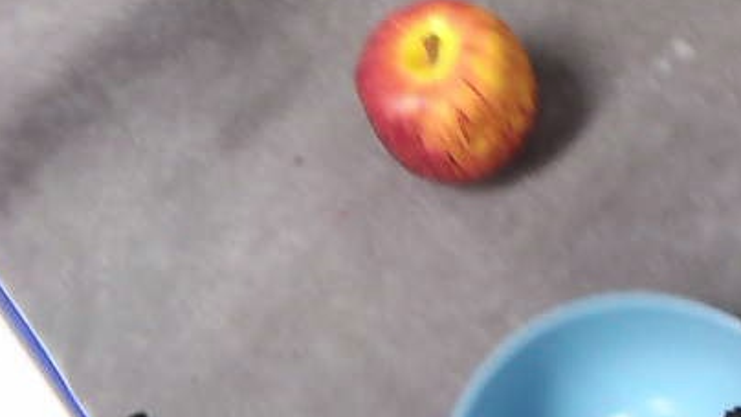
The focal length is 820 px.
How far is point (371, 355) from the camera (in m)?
0.35
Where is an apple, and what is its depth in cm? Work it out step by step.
Location: (444, 70)
Edges: (407, 6), (491, 174)
Apparent size = √((491 - 407)² + (174 - 6)²) = 188 px
Actual size ≈ 7.8 cm
Depth = focal length × actual size / apparent size = 820 × 7.8 / 188 = 34.0 cm
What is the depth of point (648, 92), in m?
0.36
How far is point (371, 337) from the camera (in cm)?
35.4
